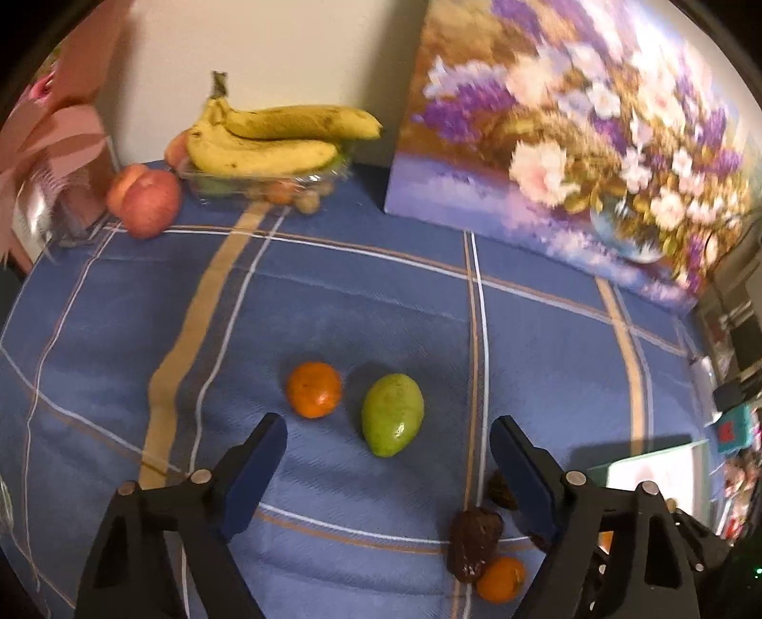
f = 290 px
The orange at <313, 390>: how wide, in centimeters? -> ~3.5 cm
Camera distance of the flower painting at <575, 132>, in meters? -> ~0.187 m
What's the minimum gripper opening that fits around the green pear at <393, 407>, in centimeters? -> ~3.8 cm
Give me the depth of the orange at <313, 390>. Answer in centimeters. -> ~16.9 cm
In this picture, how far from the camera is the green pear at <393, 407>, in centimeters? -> ~16.6 cm
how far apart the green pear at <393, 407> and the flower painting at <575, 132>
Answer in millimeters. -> ~301 mm
